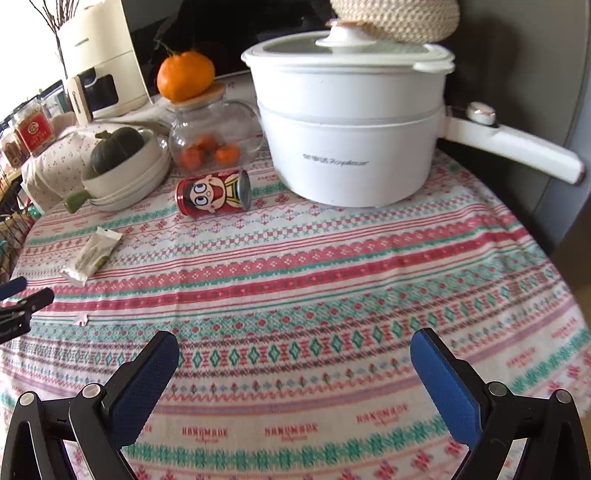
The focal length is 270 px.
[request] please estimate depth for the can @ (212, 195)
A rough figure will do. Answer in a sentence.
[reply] The depth is 309 millimeters.
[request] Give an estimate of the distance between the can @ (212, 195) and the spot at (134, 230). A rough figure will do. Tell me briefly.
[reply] Around 145 millimeters.
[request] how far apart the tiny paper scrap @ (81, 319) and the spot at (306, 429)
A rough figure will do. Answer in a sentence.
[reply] The distance is about 288 millimeters.
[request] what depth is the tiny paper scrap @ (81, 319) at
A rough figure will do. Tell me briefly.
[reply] 254 millimeters, roughly.
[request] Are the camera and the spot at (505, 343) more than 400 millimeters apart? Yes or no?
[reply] No
